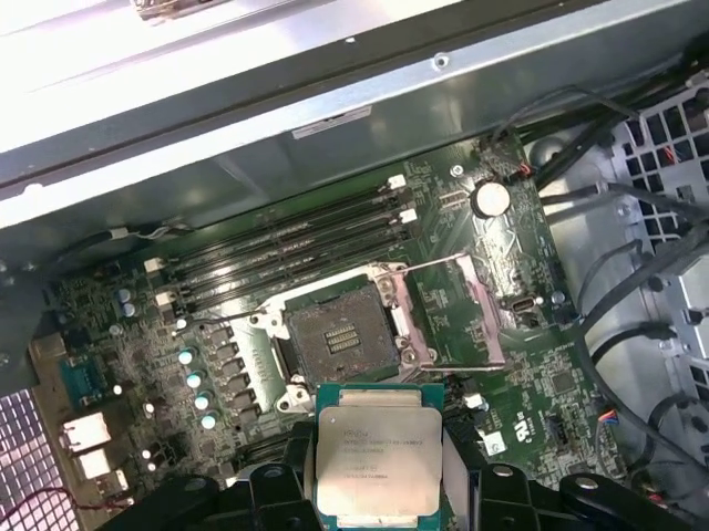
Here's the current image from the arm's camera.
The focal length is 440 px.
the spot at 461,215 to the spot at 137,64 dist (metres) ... 0.231
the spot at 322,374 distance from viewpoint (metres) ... 0.267
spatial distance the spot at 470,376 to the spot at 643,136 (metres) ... 0.176
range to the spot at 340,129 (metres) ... 0.173
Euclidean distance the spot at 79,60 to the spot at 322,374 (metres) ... 0.257
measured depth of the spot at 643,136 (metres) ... 0.256
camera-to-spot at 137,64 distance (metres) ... 0.284
